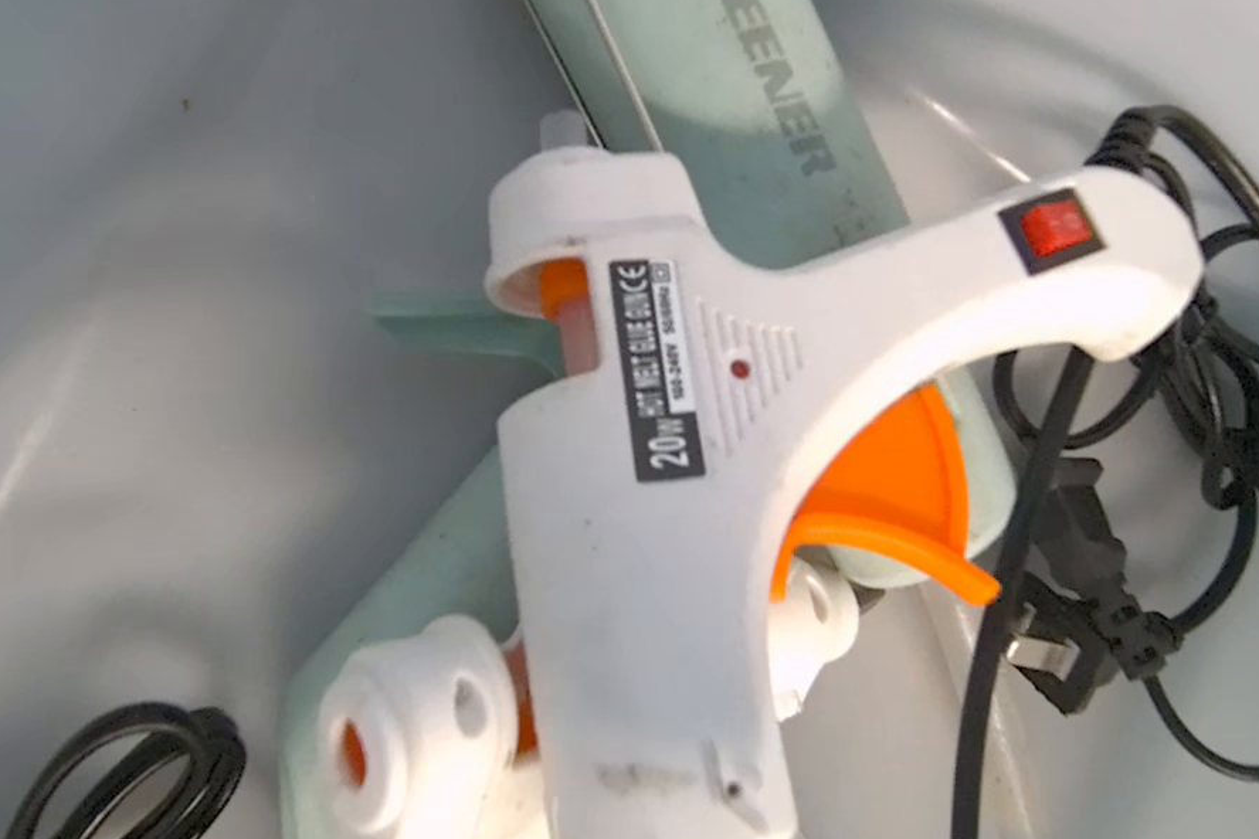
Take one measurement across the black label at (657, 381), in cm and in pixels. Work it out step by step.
True size: about 3.0 cm
Opposite edges: (639, 259), (672, 480)
Size in the image = sqrt((672 - 639)^2 + (480 - 259)^2) = 223 px
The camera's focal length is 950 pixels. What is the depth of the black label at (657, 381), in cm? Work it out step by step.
Depth = focal length * true size / size in the image = 950 * 3.0 / 223 = 12.8 cm
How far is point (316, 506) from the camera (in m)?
0.170
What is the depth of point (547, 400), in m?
0.130
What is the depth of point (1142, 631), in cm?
20.7
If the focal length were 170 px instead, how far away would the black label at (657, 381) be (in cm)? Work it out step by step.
Depth = focal length * true size / size in the image = 170 * 3.0 / 223 = 2.3 cm
